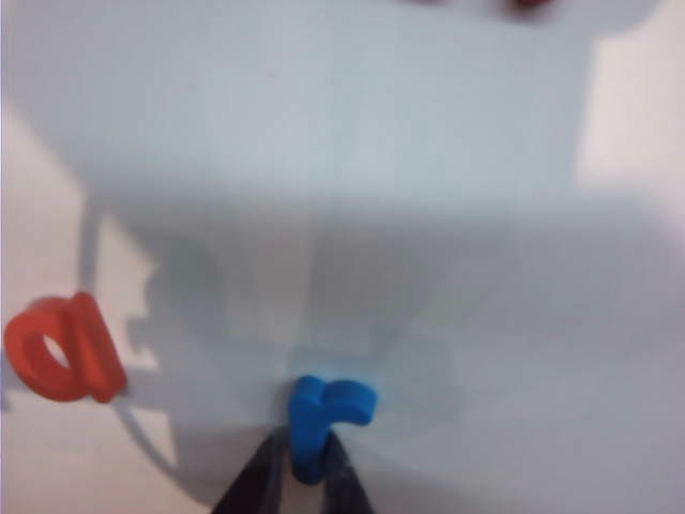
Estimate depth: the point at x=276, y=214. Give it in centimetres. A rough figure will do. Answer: I'd estimate 8 centimetres.
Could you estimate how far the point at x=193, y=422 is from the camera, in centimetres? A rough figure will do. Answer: About 11 centimetres from the camera.
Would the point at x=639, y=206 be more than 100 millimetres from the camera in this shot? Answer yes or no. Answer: No.
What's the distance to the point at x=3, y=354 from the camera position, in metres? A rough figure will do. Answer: The point at x=3, y=354 sits about 0.11 metres away.
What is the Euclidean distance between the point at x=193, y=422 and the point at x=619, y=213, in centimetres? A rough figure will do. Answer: Looks like 9 centimetres.
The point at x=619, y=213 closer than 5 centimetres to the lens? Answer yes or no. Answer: No.
